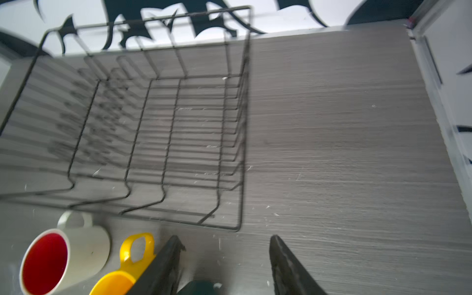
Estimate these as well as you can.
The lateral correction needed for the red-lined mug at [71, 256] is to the left.
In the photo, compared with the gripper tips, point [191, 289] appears lower.
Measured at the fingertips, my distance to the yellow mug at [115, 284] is 9.8 inches.
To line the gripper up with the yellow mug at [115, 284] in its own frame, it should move 6.1 inches to the left and 7.2 inches down.
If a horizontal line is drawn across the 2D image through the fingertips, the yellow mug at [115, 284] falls below it.
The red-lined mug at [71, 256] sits 9.6 inches from the camera.
